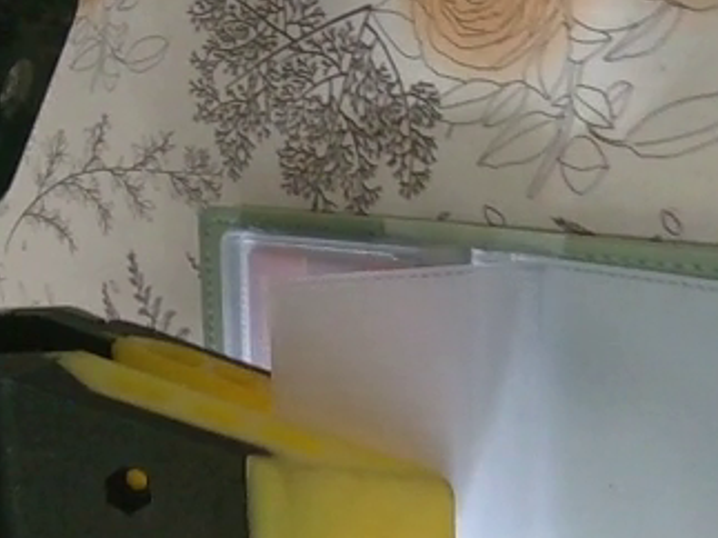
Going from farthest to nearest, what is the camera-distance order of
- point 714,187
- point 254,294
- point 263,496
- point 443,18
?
point 254,294 > point 443,18 > point 714,187 > point 263,496

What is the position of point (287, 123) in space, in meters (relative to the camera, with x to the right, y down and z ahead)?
(-0.017, -0.033, 0.205)

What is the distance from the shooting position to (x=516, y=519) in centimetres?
15.9

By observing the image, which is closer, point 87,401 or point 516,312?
point 87,401

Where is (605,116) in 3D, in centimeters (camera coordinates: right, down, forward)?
(4.2, -2.5, 15.1)

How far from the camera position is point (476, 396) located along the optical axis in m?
0.147

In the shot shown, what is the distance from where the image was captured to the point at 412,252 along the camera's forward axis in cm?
17.6

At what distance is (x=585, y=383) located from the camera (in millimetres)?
150

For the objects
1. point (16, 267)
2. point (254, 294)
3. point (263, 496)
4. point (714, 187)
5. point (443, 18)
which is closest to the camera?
point (263, 496)

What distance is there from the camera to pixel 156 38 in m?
0.236

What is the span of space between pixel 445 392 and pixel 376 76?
0.077 meters

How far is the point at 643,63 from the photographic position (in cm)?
14.6

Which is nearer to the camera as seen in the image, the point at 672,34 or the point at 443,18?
the point at 672,34

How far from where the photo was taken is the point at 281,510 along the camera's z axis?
10.8 cm

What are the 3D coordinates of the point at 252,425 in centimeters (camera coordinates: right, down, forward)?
(-1.5, 2.2, 12.2)

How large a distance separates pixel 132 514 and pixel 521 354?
7.8cm

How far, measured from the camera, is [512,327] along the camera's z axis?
0.510ft

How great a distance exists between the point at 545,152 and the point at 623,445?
54mm

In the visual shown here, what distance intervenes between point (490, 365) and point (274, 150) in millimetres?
85

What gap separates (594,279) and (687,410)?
0.026m

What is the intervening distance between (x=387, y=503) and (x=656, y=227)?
0.066 meters

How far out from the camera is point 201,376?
14.7 centimetres

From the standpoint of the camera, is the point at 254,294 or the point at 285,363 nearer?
the point at 285,363
